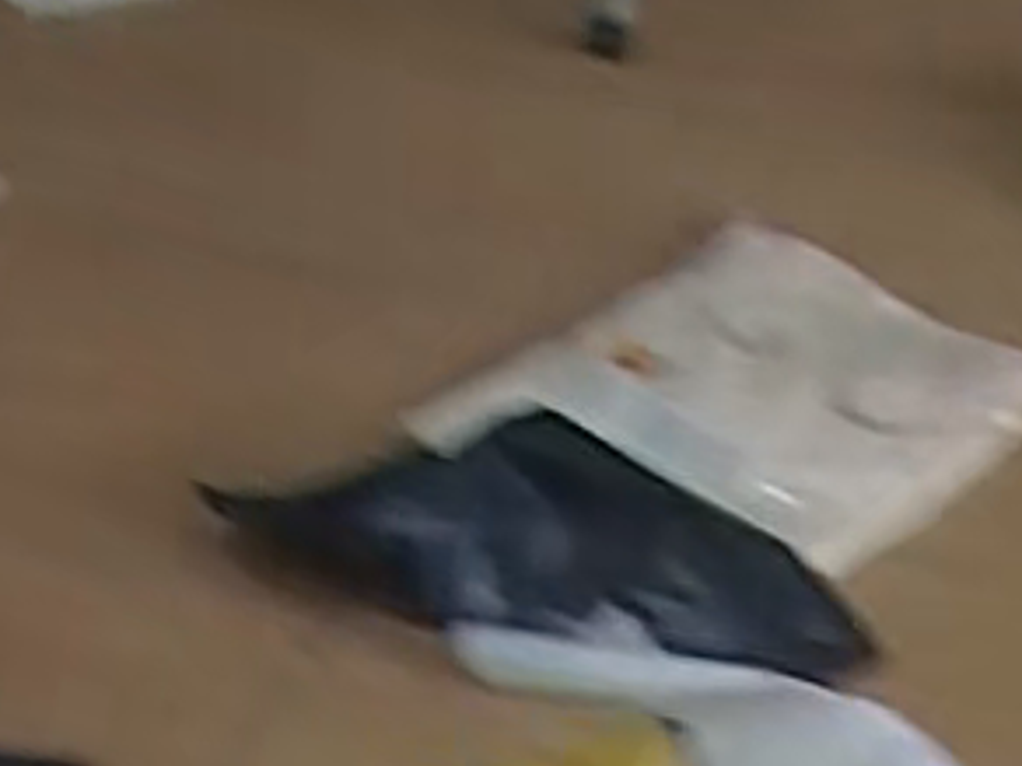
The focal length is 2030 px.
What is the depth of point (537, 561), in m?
0.906
